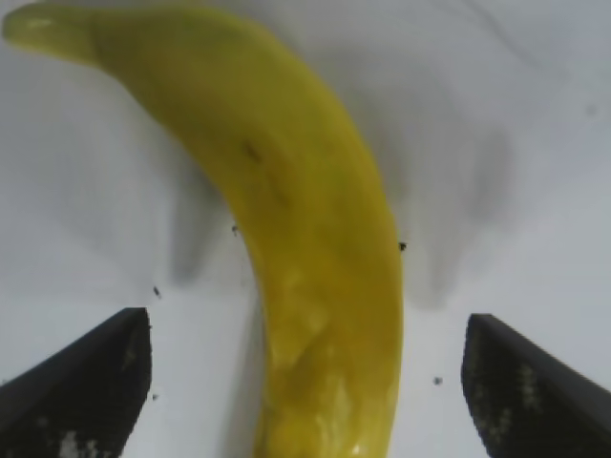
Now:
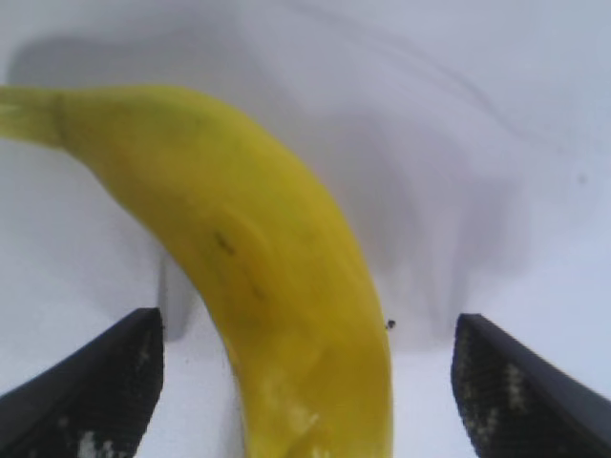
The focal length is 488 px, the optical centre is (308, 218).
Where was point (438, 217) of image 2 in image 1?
[453, 144]
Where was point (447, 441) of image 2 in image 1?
[451, 358]
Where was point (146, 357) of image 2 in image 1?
on the gripper
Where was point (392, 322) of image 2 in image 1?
[403, 245]
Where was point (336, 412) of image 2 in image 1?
[352, 313]
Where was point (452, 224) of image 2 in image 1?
[466, 152]
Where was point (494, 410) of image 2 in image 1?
on the gripper
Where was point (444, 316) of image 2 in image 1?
[454, 241]
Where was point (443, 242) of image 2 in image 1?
[456, 170]
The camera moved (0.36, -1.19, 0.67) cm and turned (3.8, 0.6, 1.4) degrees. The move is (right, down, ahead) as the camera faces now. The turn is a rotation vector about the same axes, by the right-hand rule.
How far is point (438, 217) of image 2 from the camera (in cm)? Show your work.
In image 1: (453, 144)
Lens distortion: small
With the camera's turn undone = (453, 144) rotated by (-3.8, -0.6, -1.4) degrees = (445, 174)
Parallax in y = 174 − 217 = -43 px
Pixels from centre = 174 − 218 = -44 px
Depth = (focal length × move down − pixels from centre × move ahead) ÷ parallax = (488 × (-1.19) − (-44) × 0.67) ÷ (-43) = (-580.72 − (-29.48)) ÷ (-43) = -551.24 ÷ (-43) = 12.8 cm
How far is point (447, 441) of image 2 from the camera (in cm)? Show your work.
In image 1: (451, 358)
Lens distortion: small
With the camera's turn undone = (451, 358) rotated by (-3.8, -0.6, -1.4) degrees = (452, 390)
Parallax in y = 390 − 441 = -51 px
Pixels from centre = 390 − 218 = 172 px
Depth = (focal length × move down − pixels from centre × move ahead) ÷ parallax = (488 × (-1.19) − 172 × 0.67) ÷ (-51) = (-580.72 − 115.24) ÷ (-51) = -695.96 ÷ (-51) = 13.6 cm
